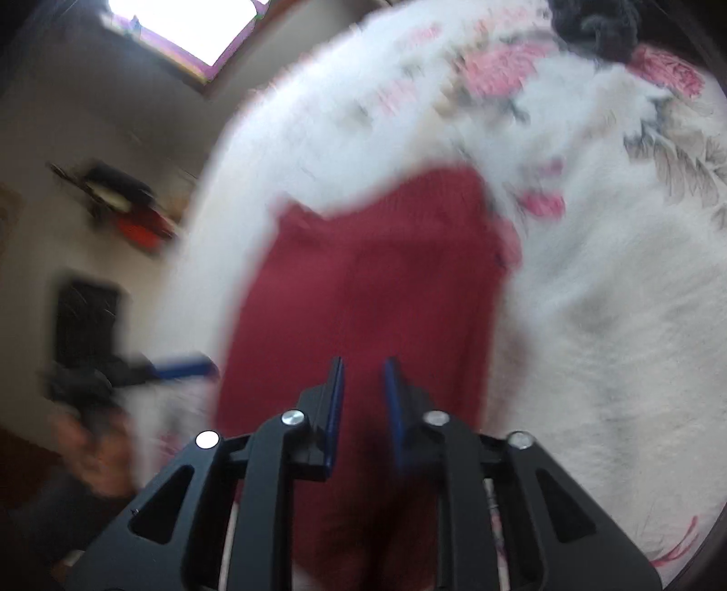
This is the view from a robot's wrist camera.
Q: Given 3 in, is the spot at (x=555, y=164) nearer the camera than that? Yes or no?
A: No
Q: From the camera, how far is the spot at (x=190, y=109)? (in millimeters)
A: 1404 mm
